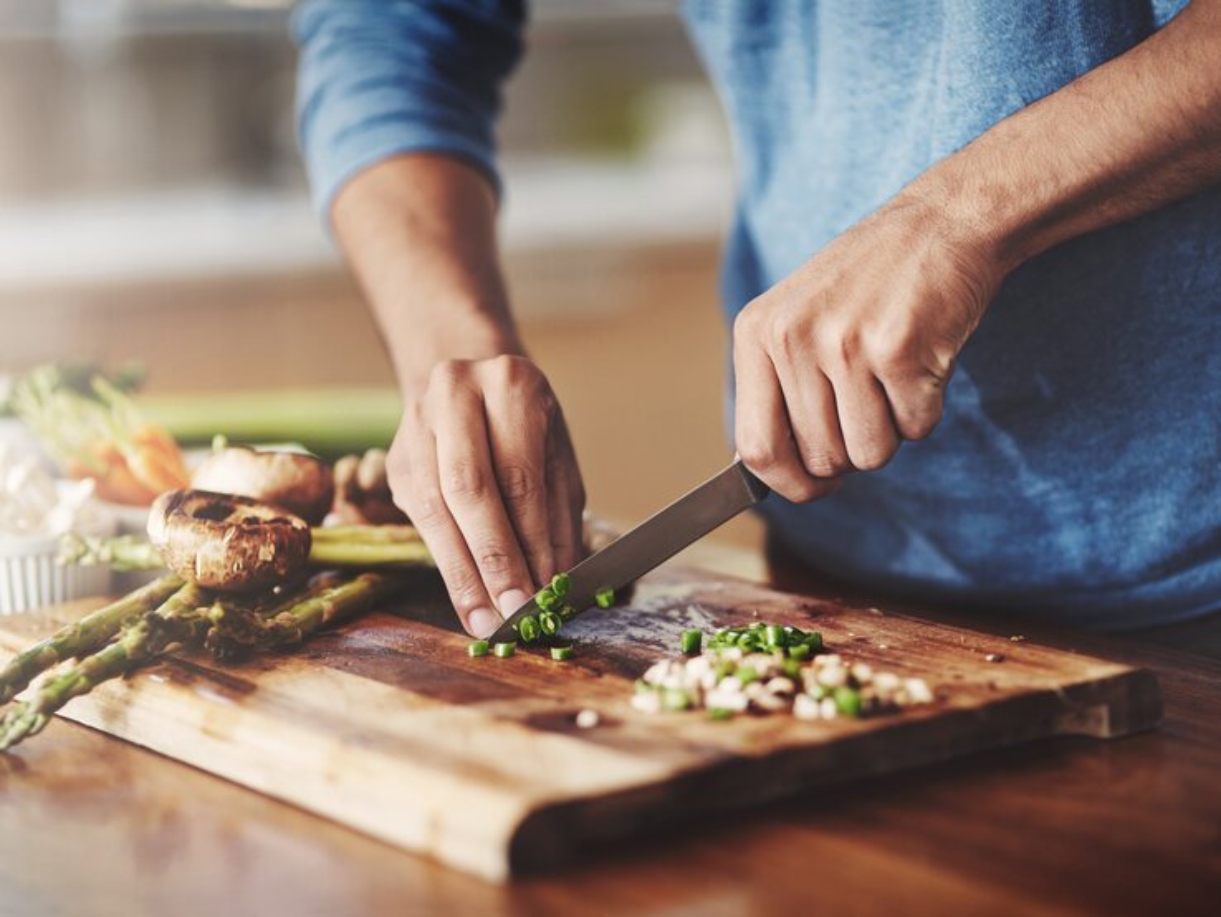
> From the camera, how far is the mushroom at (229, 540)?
about 85.9 cm
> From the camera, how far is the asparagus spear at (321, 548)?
about 90.9 cm
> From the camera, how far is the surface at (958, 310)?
about 80.8 cm
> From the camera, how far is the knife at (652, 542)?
about 86.4 cm
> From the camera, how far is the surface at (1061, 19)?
about 87.1 cm
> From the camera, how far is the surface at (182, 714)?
about 76.7 cm
